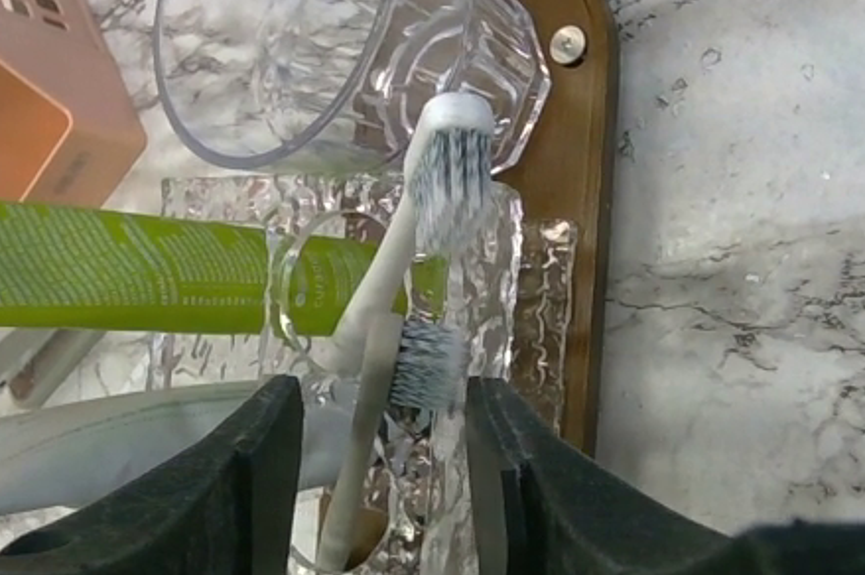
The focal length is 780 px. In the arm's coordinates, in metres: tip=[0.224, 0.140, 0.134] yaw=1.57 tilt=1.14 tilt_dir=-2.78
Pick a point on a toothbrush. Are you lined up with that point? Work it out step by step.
Toothbrush: at (412, 359)
Where the gripper would land if lowered vertically: (437, 390)
Gap right in the picture: about -0.005 m
Gap up in the picture: about 0.007 m
Picture right, in the arm's axes = (cos(yaw), sin(yaw)) = (cos(1.57), sin(1.57)) = (0.001, 1.000)
Picture up, in the arm's axes = (-sin(yaw), cos(yaw)) = (-1.000, 0.001)
Move = gap right * picture right + gap up * picture up = -0.005 * (0.001, 1.000) + 0.007 * (-1.000, 0.001) = (-0.007, -0.005) m
Goal = tip + move = (0.224, 0.140) + (-0.007, -0.005) = (0.217, 0.135) m
Distance to move = sqrt((-0.007)^2 + (-0.005)^2) = 0.009 m
Lined up (within 0.02 m)? 0.009 < 0.02, so yes
